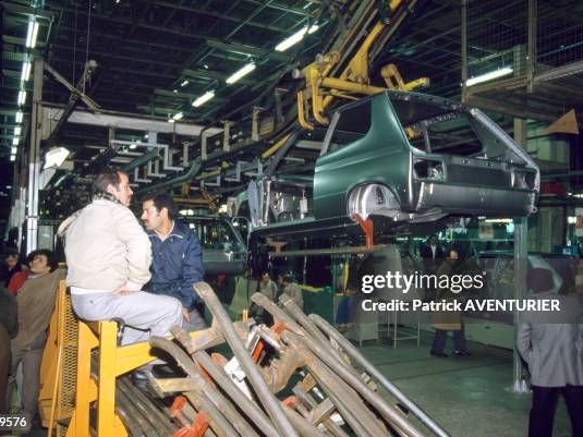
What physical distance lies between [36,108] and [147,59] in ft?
17.6

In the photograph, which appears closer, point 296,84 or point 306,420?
point 306,420

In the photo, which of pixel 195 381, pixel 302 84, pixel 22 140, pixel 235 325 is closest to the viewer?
pixel 195 381

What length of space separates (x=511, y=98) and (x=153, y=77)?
1020 cm

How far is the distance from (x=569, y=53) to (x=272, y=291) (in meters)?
8.14

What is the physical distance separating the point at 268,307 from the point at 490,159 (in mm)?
3147

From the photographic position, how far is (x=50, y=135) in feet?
22.9

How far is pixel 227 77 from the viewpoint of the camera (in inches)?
507

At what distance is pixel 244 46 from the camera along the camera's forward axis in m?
11.0

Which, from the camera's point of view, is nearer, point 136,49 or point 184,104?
point 136,49

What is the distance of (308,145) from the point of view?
8869 mm

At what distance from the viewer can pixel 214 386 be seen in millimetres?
2262

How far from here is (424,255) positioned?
1200 cm

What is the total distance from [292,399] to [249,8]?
9.02 m

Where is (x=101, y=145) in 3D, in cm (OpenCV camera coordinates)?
(-390, -150, 960)

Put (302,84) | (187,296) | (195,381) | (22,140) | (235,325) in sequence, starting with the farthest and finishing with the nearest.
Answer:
(22,140)
(302,84)
(187,296)
(235,325)
(195,381)

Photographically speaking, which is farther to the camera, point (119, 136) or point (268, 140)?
point (119, 136)

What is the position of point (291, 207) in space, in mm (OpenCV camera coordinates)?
(0, -160, 6883)

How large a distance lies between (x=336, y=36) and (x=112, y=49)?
7.30 meters

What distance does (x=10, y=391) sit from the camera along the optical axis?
540 cm

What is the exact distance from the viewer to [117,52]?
1163cm

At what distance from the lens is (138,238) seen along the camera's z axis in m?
2.94

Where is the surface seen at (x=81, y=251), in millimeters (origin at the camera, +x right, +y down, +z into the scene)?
(-1334, 207, 2959)
